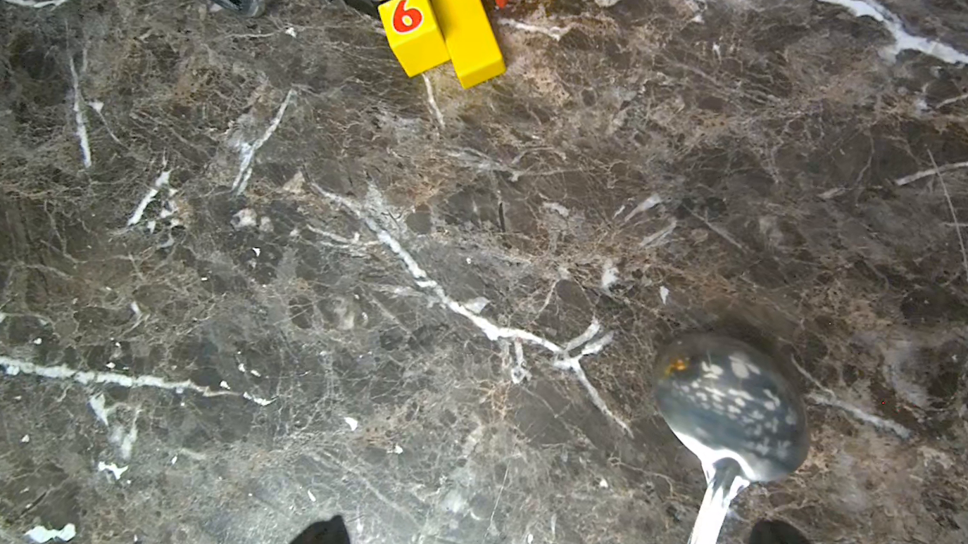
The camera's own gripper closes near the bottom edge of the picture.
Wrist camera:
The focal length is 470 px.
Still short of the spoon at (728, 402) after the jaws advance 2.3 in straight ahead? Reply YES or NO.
YES.

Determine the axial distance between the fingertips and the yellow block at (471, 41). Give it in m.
0.245 m forward.

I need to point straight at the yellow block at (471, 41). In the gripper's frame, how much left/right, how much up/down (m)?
It's 0.044 m left and 0.075 m up in the gripper's frame.

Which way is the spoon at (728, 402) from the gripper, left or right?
From what I can see, right.

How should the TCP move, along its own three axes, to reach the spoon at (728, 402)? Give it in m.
In the tool frame, the offset from the fingertips to the spoon at (728, 402) is 0.083 m right, 0.058 m down and 0.104 m forward.

